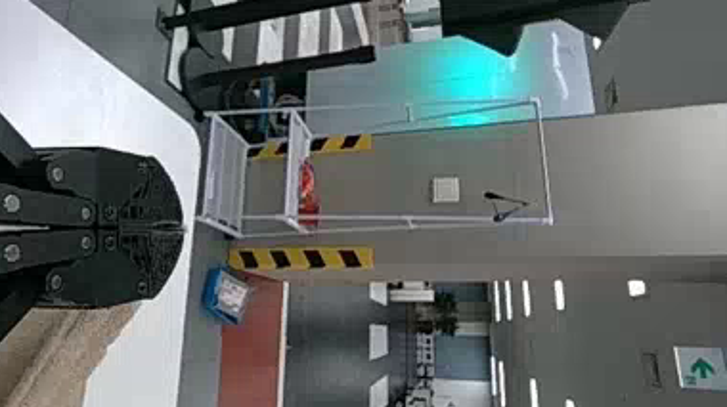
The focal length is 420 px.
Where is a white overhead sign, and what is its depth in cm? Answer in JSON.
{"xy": [701, 360], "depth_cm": 232.8}
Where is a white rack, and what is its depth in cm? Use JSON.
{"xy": [226, 214], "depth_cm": 216.6}
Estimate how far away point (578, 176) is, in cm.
186.2
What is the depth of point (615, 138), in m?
1.86
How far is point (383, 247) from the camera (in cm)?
205.3
